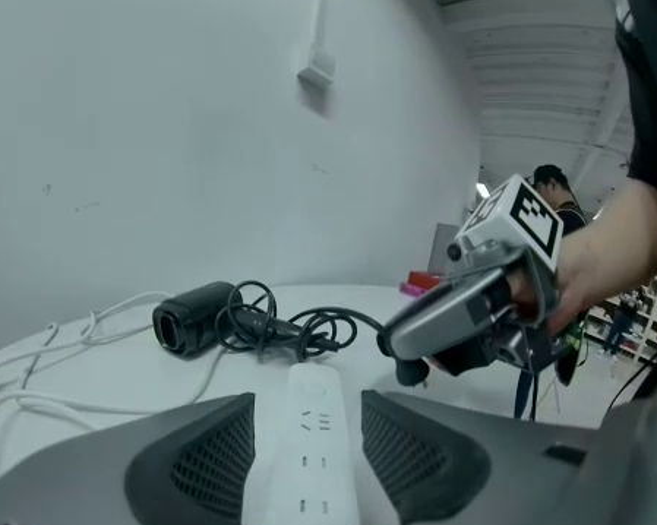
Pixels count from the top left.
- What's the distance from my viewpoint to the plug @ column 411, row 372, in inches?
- 6.1 in
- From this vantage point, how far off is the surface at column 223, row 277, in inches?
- 17.7 in
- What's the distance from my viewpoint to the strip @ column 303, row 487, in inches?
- 3.4 in
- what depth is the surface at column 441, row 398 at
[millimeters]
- 212 mm
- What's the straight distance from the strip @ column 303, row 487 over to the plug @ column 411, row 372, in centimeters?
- 11.2 cm
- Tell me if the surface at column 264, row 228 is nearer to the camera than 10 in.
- no
